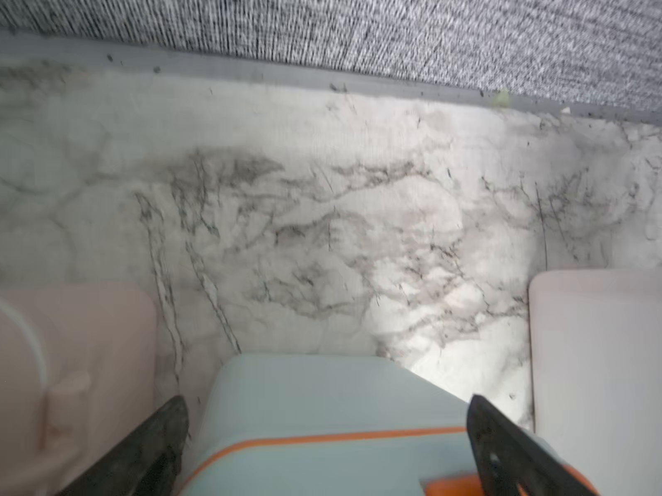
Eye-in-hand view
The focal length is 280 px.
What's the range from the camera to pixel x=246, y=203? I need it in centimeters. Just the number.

21.0

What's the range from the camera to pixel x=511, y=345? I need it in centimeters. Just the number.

28.7

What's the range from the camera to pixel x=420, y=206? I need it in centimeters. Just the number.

26.1

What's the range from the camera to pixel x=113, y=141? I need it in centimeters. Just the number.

18.4

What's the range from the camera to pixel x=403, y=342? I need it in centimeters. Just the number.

24.7

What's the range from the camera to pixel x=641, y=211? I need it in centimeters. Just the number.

36.7

